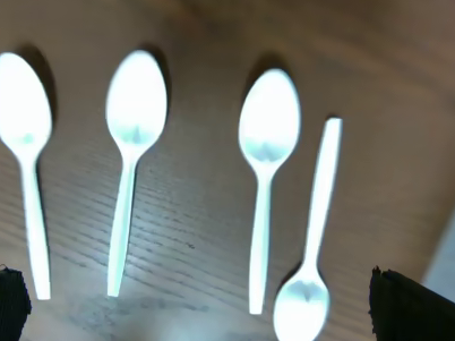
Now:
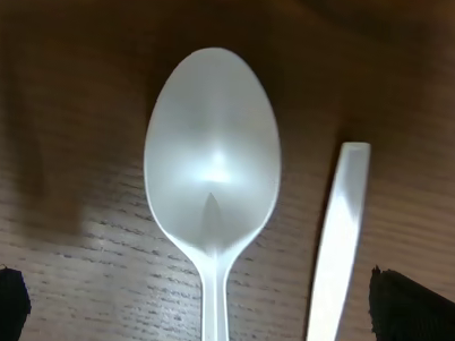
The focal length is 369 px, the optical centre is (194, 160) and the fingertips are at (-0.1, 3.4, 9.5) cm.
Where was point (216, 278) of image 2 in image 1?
[265, 179]
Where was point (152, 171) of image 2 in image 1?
[242, 127]
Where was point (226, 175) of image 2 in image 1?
[274, 132]
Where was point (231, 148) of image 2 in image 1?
[277, 119]
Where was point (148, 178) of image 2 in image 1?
[241, 129]
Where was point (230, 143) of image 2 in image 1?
[277, 116]
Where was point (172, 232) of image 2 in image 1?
[248, 153]
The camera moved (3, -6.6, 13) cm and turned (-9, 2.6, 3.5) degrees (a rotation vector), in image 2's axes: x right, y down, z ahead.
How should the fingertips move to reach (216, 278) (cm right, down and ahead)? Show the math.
Match in image 1: (265, 179)
Lens distortion: small
Without the rotation = (265, 179) rotated by (9, -2.6, -3.5) degrees = (247, 117)
Shift in y = 117 - 278 = -161 px
Pixels from centre = 117 - 160 = -43 px
Depth = (focal length · move down - pixels from centre · move ahead) / shift = (369 · (-6.6) - (-43) · 13) / (-161) = (-2435.4 - (-559)) / (-161) = -1876.4 / (-161) = 11.7 cm
Right of the camera = (x - centre x) · depth / focal length = (216 - 194) · 11.7 / 369 = 0.7 cm
Down from the camera = (y - centre y) · depth / focal length = (278 - 160) · 11.7 / 369 = 3.7 cm
Offset = (right, down, depth) - fingertips = (0.7, 3.7, 11.7) - (-0.1, 3.4, 9.5) = (0.8, 0.3, 2.2) cm
Is that point where the fingertips would close? no
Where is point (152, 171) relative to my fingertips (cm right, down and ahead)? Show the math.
Match in image 1: (242, 127)
Lens distortion: small
Without the rotation = (242, 127) rotated by (9, -2.6, -3.5) degrees = (222, 65)
Shift in y = 65 - 171 = -106 px
Pixels from centre = 65 - 160 = -95 px
Depth = (focal length · move down - pixels from centre · move ahead) / shift = (369 · (-6.6) - (-95) · 13) / (-106) = (-2435.4 - (-1235)) / (-106) = -1200.4 / (-106) = 11.3 cm
Right of the camera = (x - centre x) · depth / focal length = (152 - 194) · 11.3 / 369 = -1.3 cm
Down from the camera = (y - centre y) · depth / focal length = (171 - 160) · 11.3 / 369 = 0.3 cm
Offset = (right, down, depth) - fingertips = (-1.3, 0.3, 11.3) - (-0.1, 3.4, 9.5) = (-1.2, -3.1, 1.8) cm
Is that point where the fingertips would close? no
